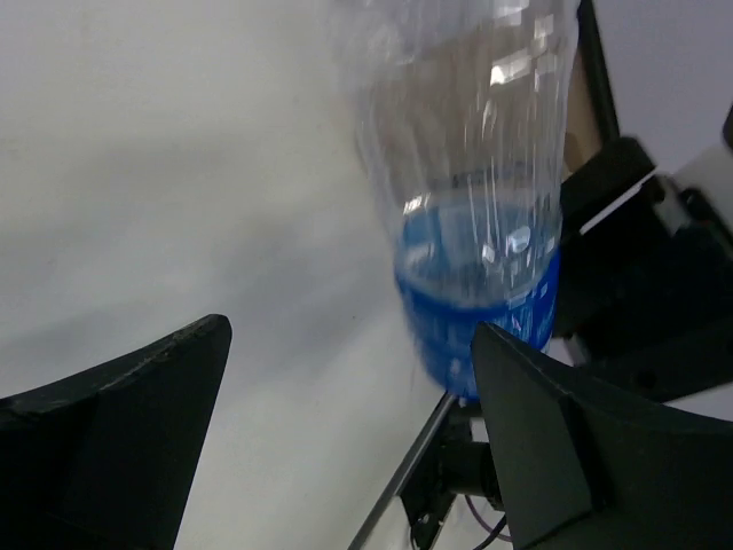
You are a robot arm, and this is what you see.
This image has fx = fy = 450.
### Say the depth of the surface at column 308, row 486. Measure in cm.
37.5 centimetres

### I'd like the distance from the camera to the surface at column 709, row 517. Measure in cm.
5.2 centimetres

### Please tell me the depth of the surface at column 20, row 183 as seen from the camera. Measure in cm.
22.9 centimetres

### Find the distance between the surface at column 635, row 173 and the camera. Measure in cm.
19.0 centimetres

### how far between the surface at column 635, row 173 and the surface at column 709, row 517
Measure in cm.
17.3 centimetres

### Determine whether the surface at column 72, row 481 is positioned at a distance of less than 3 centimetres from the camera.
no

